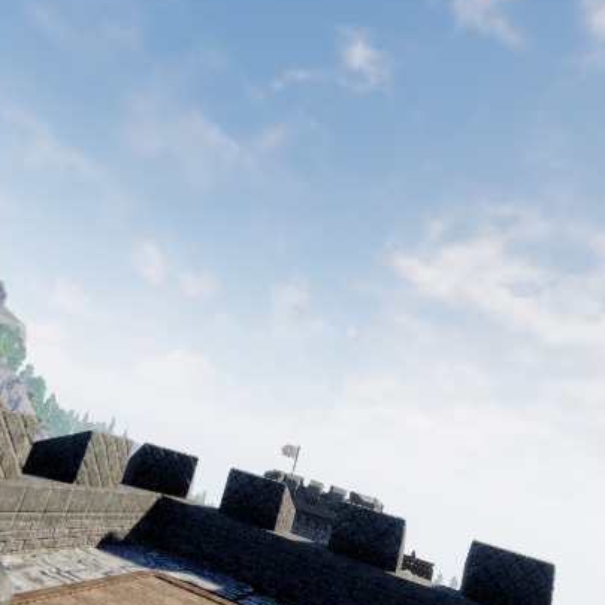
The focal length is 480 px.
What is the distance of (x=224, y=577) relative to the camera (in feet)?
29.2

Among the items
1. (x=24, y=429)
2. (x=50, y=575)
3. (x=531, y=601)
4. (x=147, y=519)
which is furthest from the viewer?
(x=147, y=519)

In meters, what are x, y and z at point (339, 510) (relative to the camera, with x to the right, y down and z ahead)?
(0.73, 4.26, 9.42)

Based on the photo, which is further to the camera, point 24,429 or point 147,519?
point 147,519

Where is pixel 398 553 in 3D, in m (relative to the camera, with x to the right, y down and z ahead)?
(1.79, 4.84, 8.87)

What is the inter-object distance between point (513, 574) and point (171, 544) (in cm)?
668

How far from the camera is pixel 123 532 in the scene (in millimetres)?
9048

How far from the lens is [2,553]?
21.2 feet

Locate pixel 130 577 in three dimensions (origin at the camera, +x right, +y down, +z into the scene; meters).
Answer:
(-2.74, 4.40, 7.09)

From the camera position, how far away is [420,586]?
27.3 feet

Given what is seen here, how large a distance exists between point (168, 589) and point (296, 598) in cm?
276

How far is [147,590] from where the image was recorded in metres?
6.83

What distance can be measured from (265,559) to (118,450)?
3634 millimetres

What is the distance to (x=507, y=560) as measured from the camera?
841 cm

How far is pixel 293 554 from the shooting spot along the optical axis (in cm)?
903

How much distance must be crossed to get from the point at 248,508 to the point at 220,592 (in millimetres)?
2110

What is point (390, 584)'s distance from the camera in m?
8.43

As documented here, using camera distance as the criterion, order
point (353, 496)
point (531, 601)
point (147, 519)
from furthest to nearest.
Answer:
point (353, 496)
point (147, 519)
point (531, 601)

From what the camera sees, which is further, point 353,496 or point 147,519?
point 353,496

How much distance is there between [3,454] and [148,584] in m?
3.02

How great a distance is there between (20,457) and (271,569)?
5161mm

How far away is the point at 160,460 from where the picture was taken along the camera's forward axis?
10.6 metres

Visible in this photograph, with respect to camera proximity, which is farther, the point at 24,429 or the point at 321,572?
the point at 321,572
